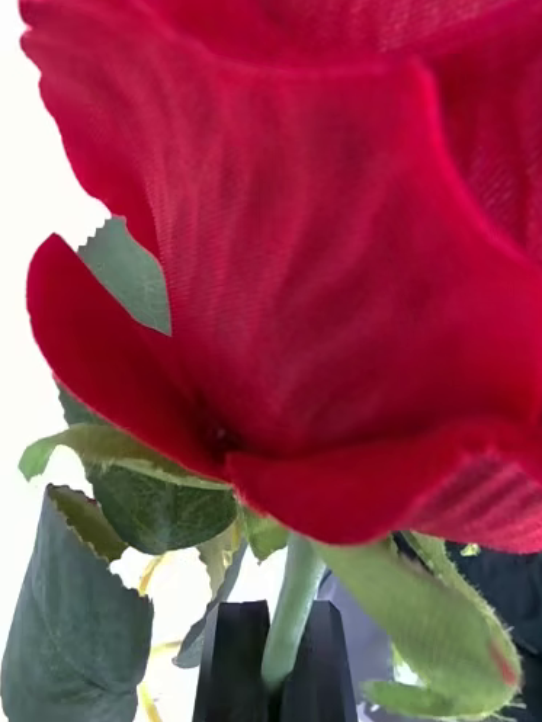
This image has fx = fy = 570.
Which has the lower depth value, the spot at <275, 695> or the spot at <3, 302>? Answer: the spot at <275, 695>
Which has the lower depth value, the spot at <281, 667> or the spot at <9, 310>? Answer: the spot at <281, 667>
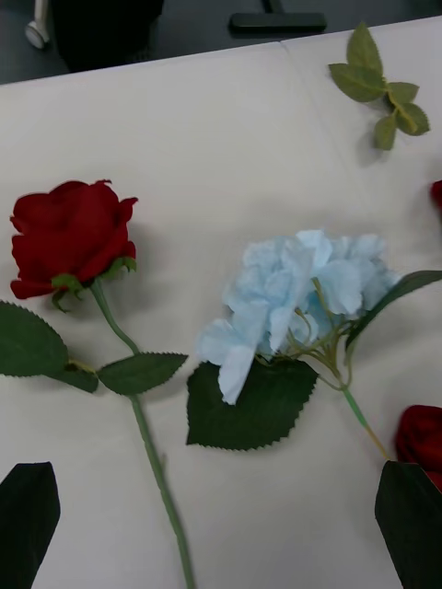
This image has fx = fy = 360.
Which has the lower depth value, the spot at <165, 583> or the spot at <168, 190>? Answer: the spot at <165, 583>
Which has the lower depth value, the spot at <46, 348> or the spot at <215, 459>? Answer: the spot at <46, 348>
